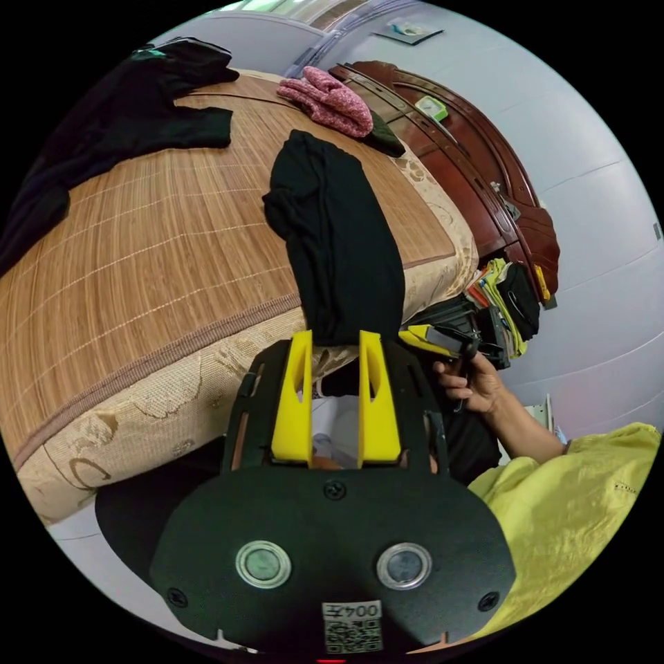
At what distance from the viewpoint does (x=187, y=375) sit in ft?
0.489

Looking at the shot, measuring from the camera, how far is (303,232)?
0.804 feet

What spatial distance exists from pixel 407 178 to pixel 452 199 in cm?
29.9

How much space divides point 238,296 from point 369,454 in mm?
195

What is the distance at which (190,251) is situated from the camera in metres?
0.169

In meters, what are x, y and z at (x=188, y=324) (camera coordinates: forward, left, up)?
(0.156, 0.140, 0.015)

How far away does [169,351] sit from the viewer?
5.51 inches

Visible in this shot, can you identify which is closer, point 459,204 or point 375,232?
point 375,232

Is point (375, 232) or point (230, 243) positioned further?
point (375, 232)

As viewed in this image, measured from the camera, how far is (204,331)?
0.163m

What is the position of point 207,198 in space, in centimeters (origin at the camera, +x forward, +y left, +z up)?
(19.3, 17.7, 19.6)

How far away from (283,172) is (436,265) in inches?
20.11

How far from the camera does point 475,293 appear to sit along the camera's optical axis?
81.3cm

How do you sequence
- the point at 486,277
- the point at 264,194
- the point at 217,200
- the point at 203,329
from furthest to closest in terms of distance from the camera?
the point at 486,277, the point at 264,194, the point at 217,200, the point at 203,329

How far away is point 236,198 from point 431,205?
3.313 feet

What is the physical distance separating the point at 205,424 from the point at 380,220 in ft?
1.563

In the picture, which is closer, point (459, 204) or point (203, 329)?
point (203, 329)

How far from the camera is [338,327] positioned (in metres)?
0.250

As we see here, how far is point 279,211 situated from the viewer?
0.232 metres

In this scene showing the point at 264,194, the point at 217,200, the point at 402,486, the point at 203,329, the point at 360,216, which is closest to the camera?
the point at 402,486

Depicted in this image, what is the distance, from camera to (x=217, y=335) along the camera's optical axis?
0.171 metres

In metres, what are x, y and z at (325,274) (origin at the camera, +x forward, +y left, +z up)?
(0.247, 0.012, 0.084)

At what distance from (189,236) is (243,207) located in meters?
0.094
